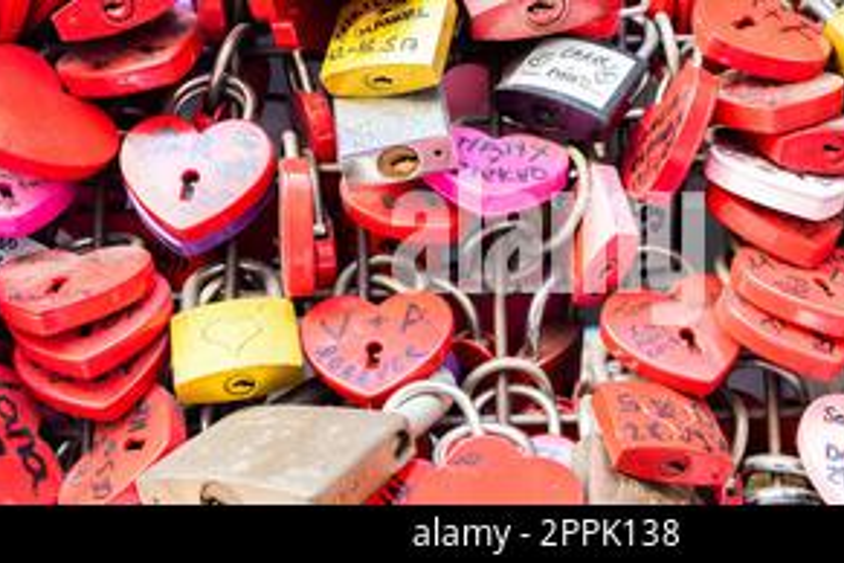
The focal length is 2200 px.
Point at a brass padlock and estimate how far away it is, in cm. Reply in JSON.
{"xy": [233, 340], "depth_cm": 59.1}
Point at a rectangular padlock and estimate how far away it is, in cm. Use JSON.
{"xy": [282, 459], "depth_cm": 52.7}
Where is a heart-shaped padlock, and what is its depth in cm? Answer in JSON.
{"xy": [71, 288], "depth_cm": 59.4}
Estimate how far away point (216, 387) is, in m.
0.589
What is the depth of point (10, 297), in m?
0.593
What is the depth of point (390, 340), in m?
0.602
